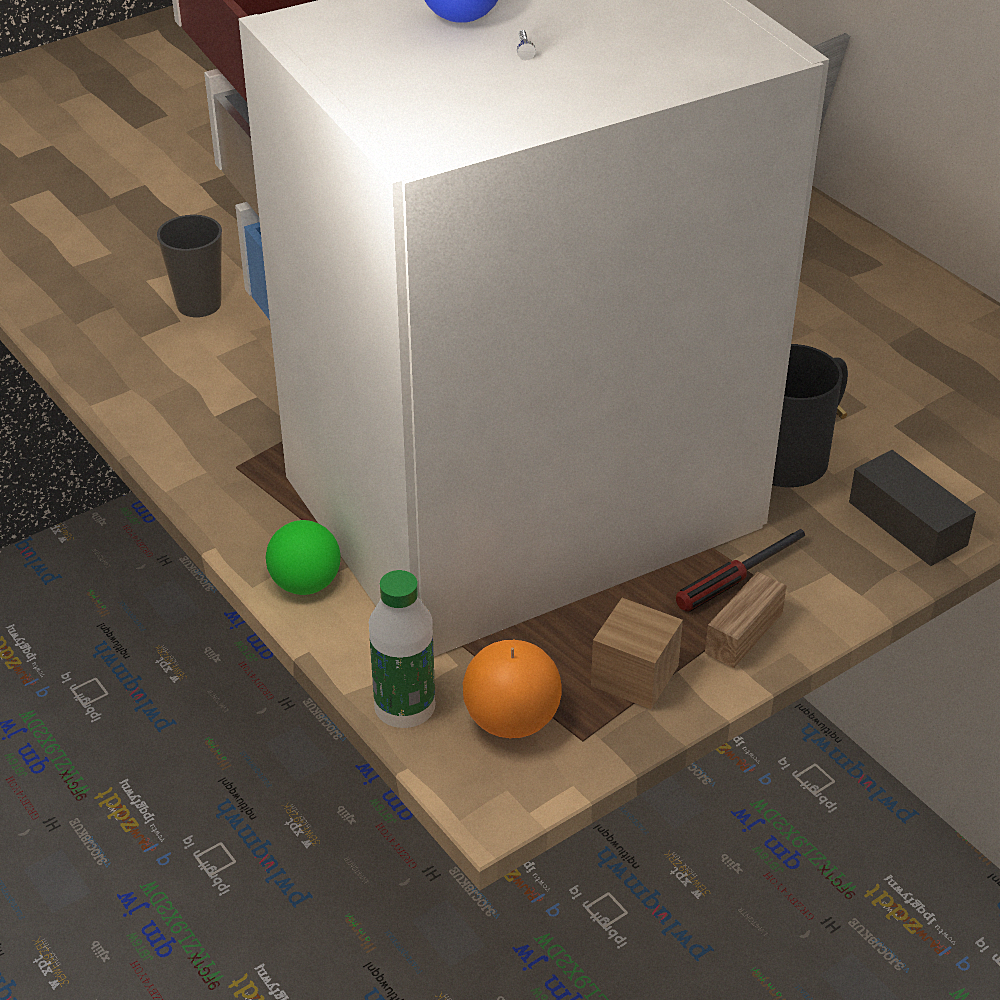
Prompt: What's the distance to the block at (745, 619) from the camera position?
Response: 5.1 feet

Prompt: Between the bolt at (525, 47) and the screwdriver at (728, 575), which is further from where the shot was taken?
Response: the screwdriver

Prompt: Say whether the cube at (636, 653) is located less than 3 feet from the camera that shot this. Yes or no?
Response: no

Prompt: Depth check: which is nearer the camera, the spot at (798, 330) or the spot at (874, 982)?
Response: the spot at (798, 330)

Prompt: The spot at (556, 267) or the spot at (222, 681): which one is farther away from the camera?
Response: the spot at (222, 681)

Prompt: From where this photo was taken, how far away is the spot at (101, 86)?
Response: 7.6 feet

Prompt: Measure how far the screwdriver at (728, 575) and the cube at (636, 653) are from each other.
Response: 0.5 feet

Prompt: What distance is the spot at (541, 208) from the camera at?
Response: 4.3 feet

